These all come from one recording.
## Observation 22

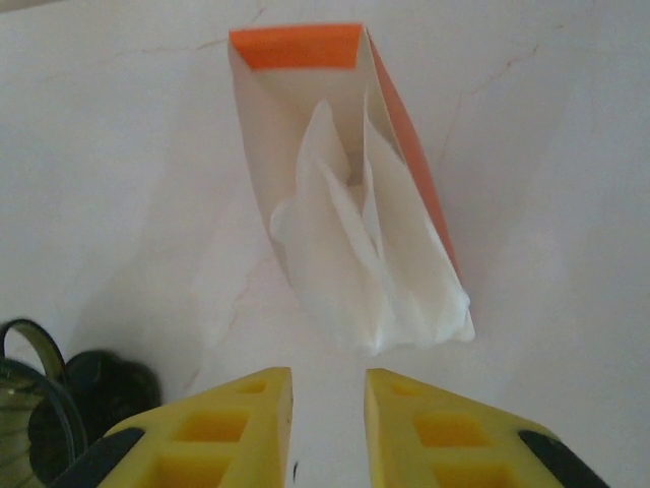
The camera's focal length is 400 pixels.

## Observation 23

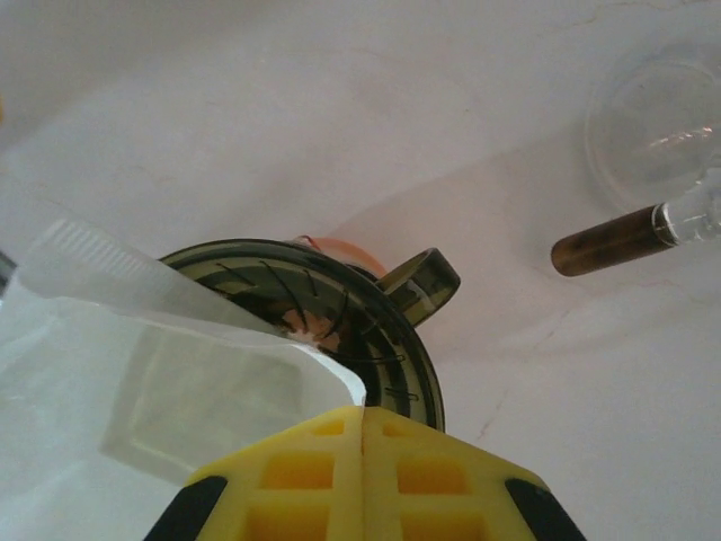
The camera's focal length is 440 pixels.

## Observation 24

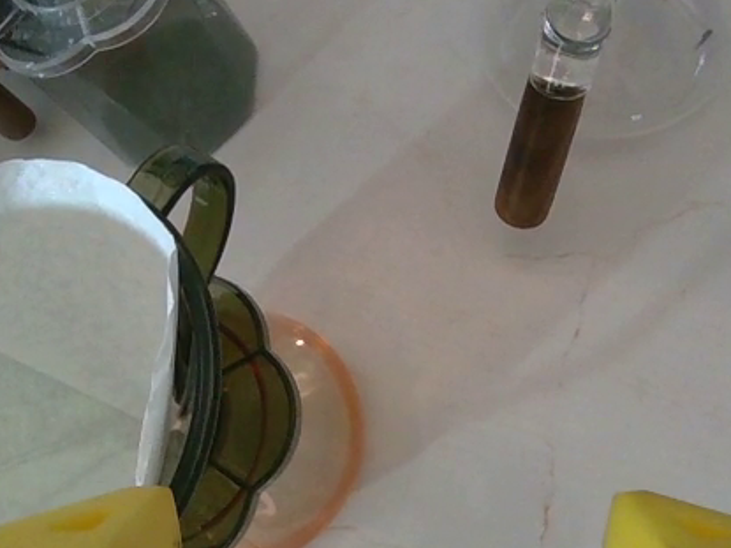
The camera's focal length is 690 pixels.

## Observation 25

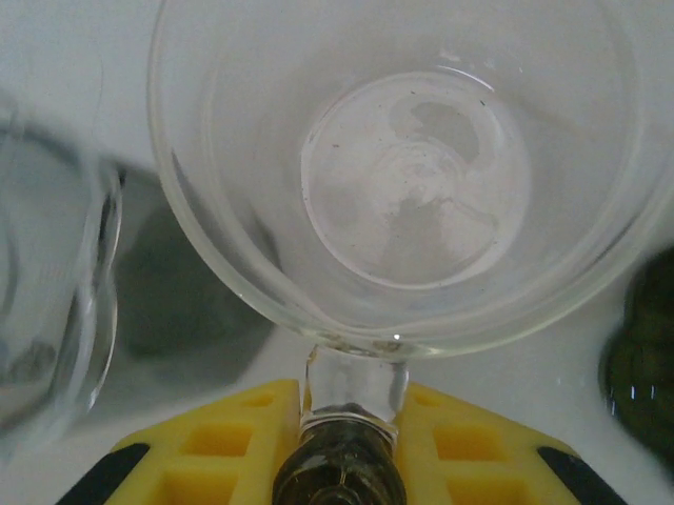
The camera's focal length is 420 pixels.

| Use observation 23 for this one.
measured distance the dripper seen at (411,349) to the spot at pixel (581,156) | 8 inches. |
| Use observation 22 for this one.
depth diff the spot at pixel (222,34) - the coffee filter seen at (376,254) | 6 inches. |
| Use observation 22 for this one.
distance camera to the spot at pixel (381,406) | 3 inches. |
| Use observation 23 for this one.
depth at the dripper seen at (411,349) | 5 inches. |
